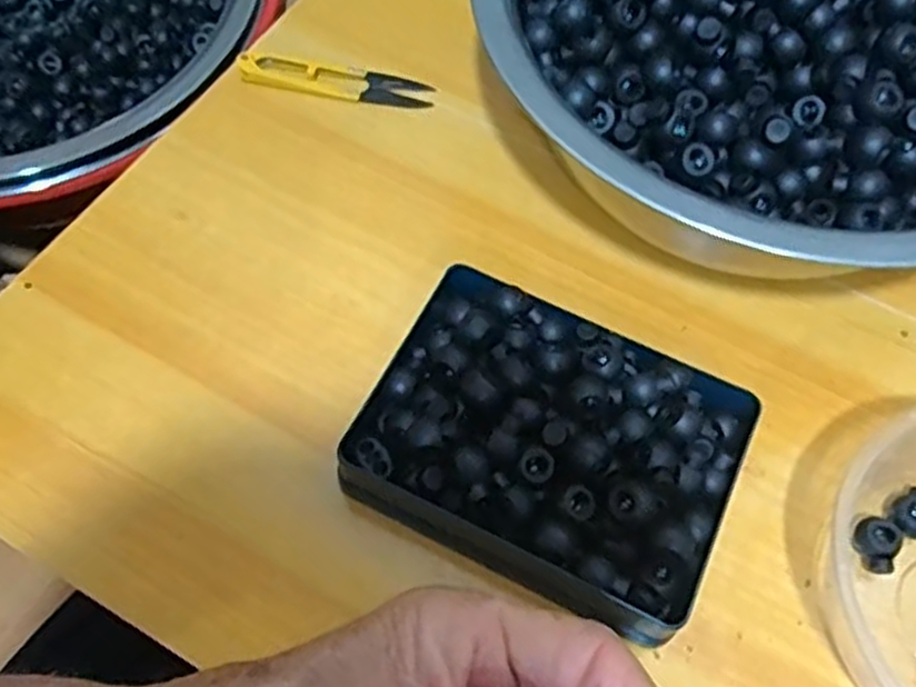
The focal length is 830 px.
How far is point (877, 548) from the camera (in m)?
0.332
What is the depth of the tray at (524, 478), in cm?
33.8
